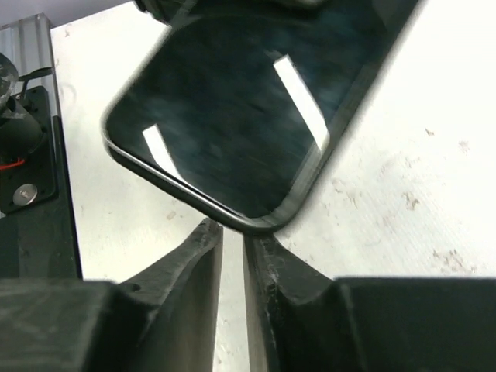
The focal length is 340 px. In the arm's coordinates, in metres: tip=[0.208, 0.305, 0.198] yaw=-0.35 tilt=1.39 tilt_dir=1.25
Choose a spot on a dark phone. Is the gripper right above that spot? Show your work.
Dark phone: pixel (229, 118)
Where the gripper would land: (231, 226)
Offset right in the image ≈ 0.009 m
Offset up in the image ≈ 0.012 m
Image right, in the arm's axes = (cos(yaw), sin(yaw)) = (cos(-0.35), sin(-0.35)) = (0.939, -0.343)
Image up, in the arm's axes = (-sin(yaw), cos(yaw)) = (0.343, 0.939)
Move = offset right · image right + offset up · image up = 0.009 · (0.939, -0.343) + 0.012 · (0.343, 0.939) = (0.013, 0.008) m
Target = tip + move = (0.208, 0.305) + (0.013, 0.008) = (0.221, 0.313) m
Distance to move = √(0.013² + 0.008²) = 0.015 m
Lined up (within 0.02 m)? 0.015 < 0.02, so yes
